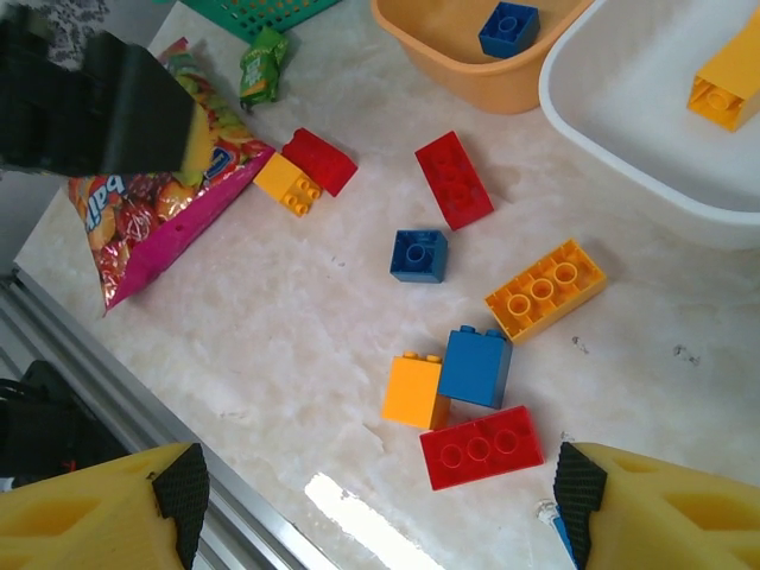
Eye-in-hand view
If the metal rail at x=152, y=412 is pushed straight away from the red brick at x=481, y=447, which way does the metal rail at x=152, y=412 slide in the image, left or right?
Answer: Left.
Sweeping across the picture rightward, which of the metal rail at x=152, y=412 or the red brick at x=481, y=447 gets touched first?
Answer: The metal rail.
